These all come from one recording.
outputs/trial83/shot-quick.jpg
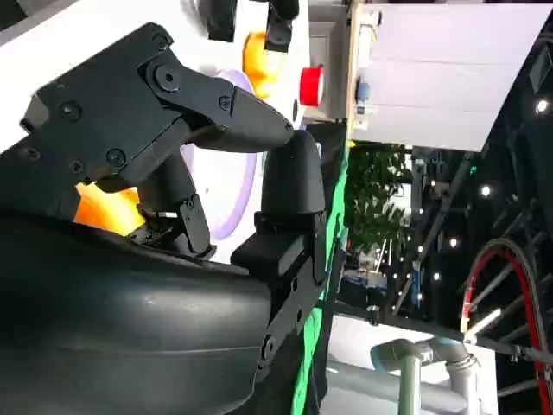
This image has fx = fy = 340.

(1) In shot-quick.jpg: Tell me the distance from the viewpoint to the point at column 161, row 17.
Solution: About 27.6 cm
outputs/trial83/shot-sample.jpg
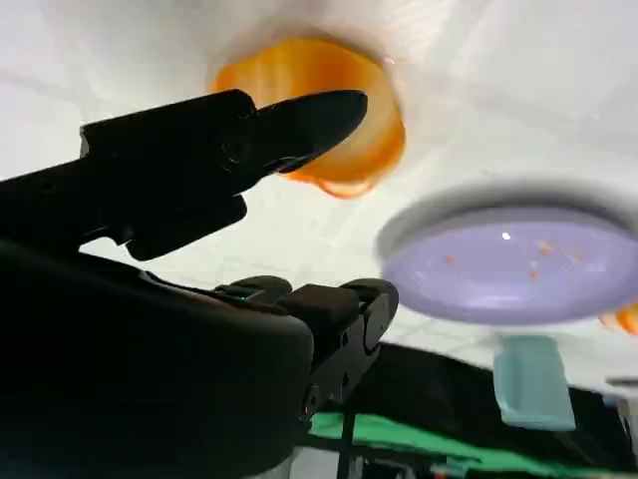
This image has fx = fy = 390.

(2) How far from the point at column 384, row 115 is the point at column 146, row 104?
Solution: About 13.7 cm
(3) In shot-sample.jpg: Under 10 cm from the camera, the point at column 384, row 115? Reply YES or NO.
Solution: NO
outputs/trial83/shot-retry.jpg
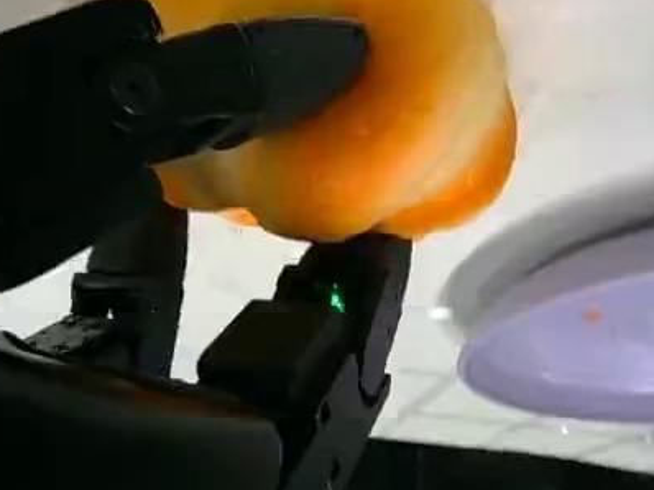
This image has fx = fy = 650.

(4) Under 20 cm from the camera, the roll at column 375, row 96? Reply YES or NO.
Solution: YES
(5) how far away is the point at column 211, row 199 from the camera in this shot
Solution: About 13.4 cm
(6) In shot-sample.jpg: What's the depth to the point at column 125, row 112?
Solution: About 23.0 cm
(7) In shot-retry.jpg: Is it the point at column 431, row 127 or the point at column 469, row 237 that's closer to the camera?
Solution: The point at column 431, row 127
